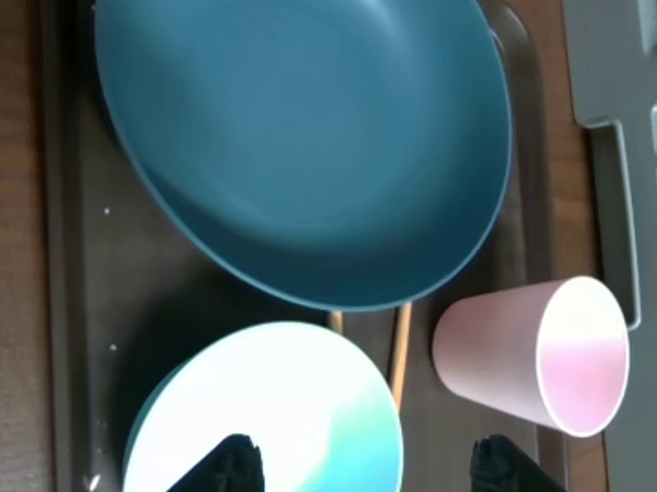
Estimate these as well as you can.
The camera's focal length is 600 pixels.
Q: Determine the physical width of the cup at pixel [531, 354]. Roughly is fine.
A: About 4 inches, judging by the image.
